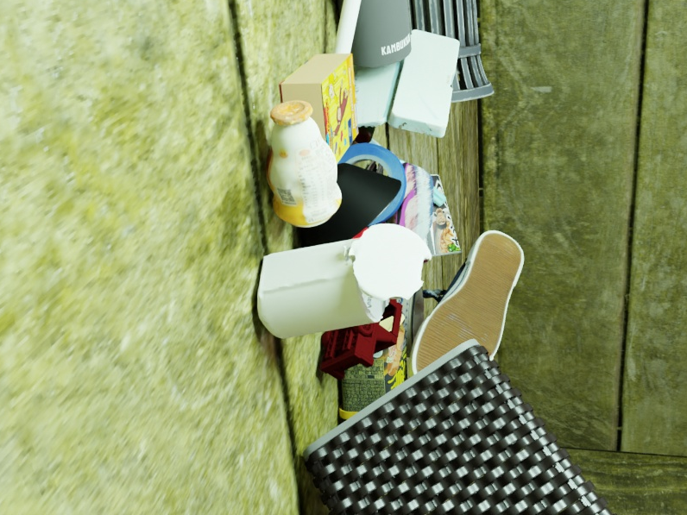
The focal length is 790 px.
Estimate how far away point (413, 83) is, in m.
0.935
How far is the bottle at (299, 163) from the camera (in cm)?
69.3
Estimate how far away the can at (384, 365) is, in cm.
100.2
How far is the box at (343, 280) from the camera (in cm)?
67.4
